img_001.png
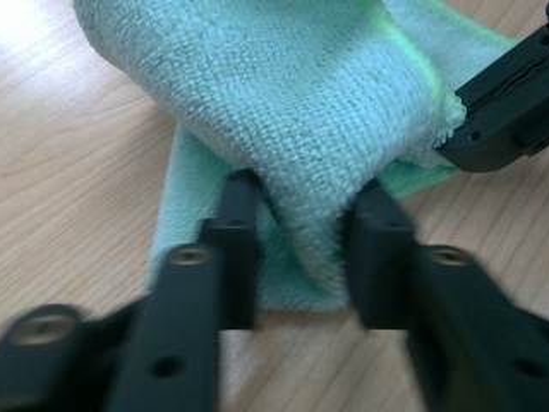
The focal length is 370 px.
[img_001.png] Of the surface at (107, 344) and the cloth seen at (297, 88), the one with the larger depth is the cloth seen at (297, 88).
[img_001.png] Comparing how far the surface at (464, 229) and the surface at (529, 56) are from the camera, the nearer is the surface at (529, 56).
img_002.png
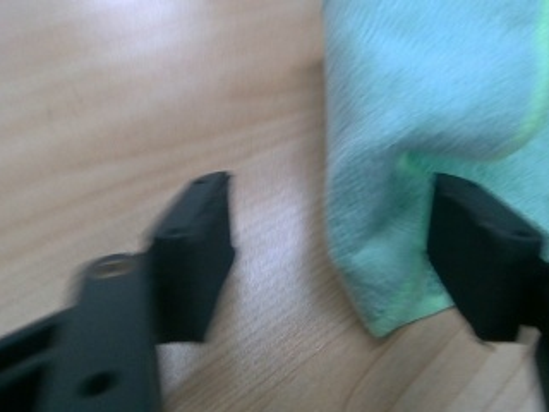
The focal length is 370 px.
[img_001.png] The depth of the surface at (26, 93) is 16.5 centimeters.
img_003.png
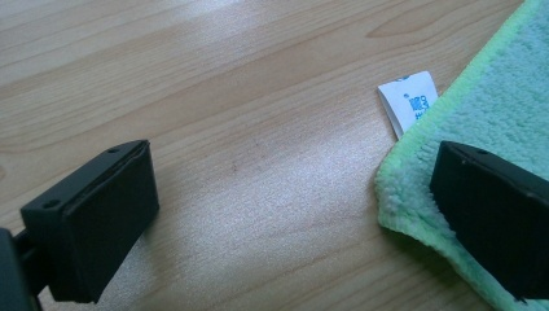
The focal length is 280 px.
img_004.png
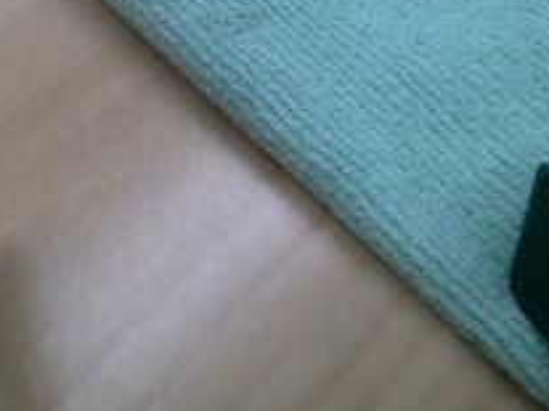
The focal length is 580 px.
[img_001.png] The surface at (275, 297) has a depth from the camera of 10.7 centimeters.
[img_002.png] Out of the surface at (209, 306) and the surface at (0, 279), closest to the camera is the surface at (209, 306).
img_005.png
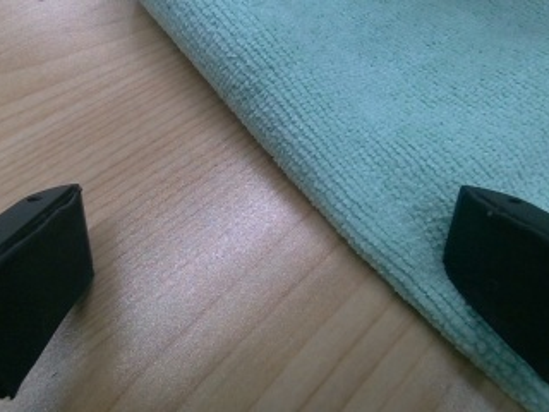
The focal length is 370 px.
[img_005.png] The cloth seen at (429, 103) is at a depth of 11.1 centimeters.
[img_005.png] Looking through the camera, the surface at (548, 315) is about 6.8 centimeters away.
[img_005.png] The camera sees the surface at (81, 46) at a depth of 12.0 centimeters.
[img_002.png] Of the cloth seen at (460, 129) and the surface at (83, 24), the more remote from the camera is the surface at (83, 24).
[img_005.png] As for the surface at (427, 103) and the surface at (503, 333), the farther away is the surface at (427, 103).
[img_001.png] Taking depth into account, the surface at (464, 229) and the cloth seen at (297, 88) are 8.1 centimeters apart.
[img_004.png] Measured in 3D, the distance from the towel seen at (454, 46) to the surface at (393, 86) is 1.5 centimeters.
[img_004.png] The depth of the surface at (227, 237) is 10.5 centimeters.
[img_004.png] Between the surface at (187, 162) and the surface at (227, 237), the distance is 1.7 centimeters.
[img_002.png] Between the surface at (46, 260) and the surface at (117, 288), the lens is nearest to the surface at (117, 288).
